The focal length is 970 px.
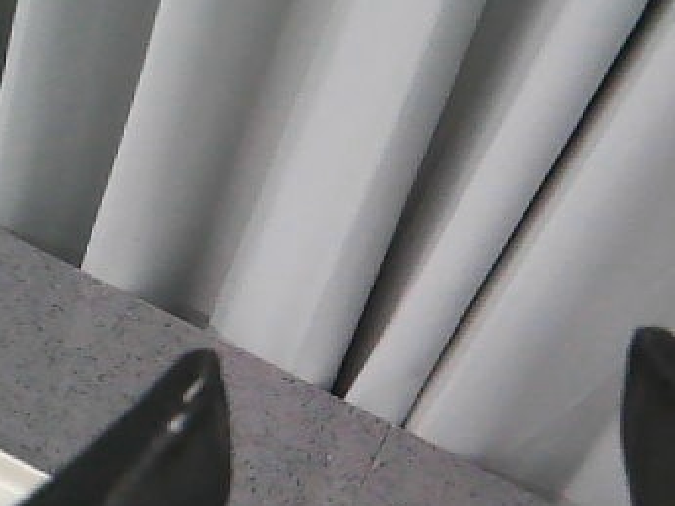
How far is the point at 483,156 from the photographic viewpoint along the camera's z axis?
1.725ft

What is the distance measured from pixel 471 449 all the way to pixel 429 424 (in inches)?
1.30

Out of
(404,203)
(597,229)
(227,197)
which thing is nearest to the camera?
(597,229)

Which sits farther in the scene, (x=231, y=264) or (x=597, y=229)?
(x=231, y=264)

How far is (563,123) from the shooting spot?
50.0 cm

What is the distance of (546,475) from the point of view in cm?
64.2

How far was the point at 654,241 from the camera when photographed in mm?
525

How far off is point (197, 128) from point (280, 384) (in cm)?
17.0

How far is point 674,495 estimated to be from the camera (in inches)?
3.77

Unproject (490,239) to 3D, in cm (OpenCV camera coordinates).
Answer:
(8.8, -0.8, 55.1)

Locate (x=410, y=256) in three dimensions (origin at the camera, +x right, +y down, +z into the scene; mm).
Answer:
(44, 2, 593)

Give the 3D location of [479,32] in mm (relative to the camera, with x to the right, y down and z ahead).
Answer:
(75, -118, 506)

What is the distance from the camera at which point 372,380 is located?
632 millimetres

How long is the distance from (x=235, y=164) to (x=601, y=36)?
0.242 m

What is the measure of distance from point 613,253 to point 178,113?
267 mm

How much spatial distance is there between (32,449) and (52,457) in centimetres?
1.1

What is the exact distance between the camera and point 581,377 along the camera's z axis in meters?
0.591

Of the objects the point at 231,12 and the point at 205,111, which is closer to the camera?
the point at 231,12

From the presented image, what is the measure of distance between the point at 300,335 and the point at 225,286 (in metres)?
0.061

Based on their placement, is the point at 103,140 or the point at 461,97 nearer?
the point at 461,97

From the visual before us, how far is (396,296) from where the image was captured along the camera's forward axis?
60.9cm

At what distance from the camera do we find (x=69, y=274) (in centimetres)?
65.6

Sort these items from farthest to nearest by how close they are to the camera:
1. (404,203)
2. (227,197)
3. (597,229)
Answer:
(227,197)
(404,203)
(597,229)
